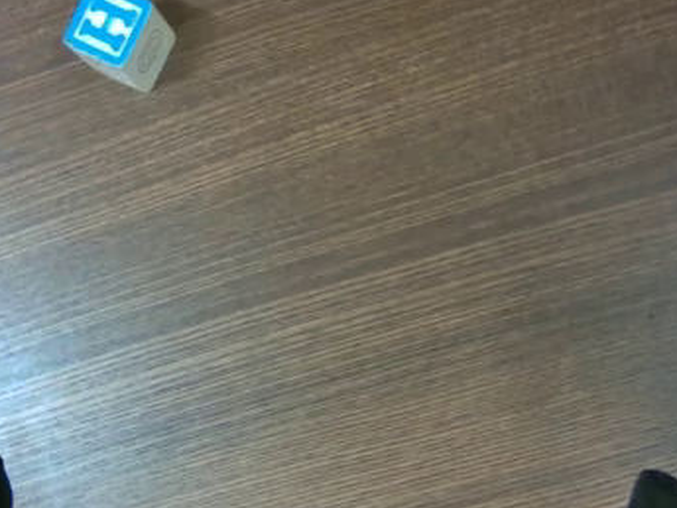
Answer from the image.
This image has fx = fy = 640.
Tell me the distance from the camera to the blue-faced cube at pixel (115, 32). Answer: 25.9 cm
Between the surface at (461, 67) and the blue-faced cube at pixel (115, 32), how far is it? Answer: 14.5 cm
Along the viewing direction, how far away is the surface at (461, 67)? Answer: 27.6 cm
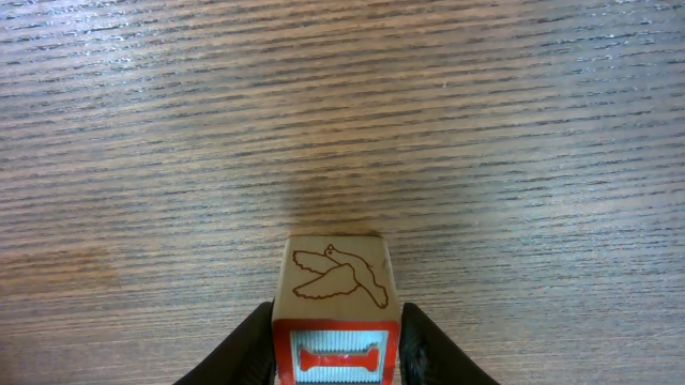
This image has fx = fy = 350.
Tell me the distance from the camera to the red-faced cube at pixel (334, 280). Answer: 8.7 cm
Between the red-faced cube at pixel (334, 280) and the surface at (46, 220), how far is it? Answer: 8.4 cm
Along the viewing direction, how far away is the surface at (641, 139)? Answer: 8.8 cm
